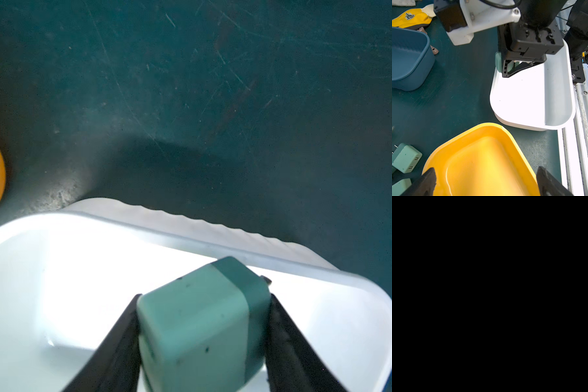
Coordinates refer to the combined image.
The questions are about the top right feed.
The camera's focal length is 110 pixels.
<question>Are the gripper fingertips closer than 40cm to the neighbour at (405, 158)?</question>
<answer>yep</answer>
